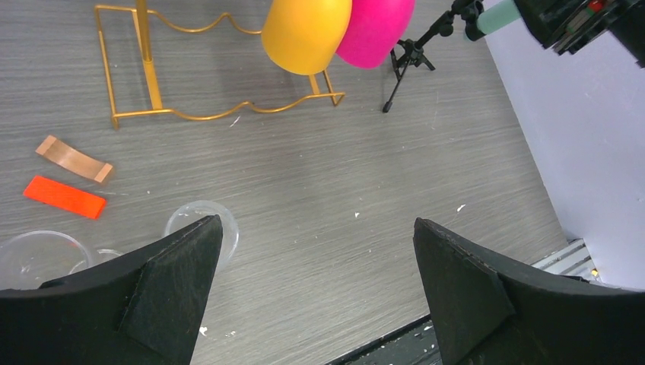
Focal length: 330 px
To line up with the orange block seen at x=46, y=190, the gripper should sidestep left.
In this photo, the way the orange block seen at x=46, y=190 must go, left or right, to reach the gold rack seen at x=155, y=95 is right.
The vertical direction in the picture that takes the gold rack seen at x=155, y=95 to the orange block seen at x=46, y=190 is down.
